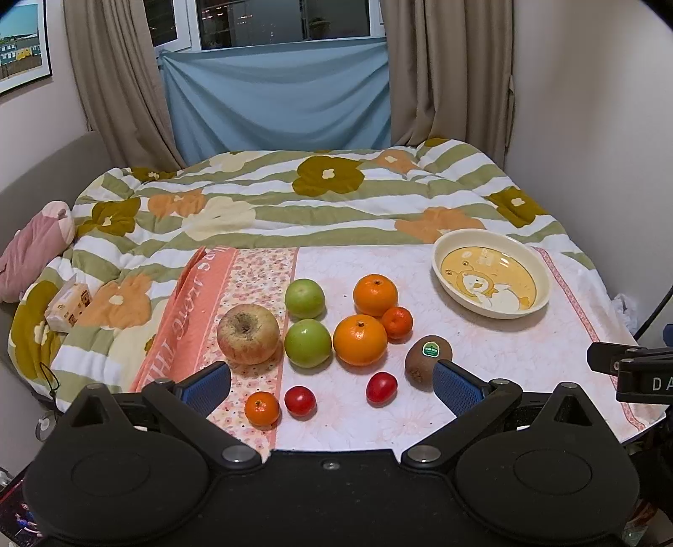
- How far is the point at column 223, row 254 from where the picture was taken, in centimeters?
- about 53.2 centimeters
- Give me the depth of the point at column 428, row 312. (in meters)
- about 0.413 meters
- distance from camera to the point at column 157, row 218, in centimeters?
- about 97.4 centimeters
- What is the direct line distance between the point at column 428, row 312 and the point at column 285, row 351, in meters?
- about 0.197 meters
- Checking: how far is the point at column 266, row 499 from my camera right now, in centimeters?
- about 4.8 centimeters
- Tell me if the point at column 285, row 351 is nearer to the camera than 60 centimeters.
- yes
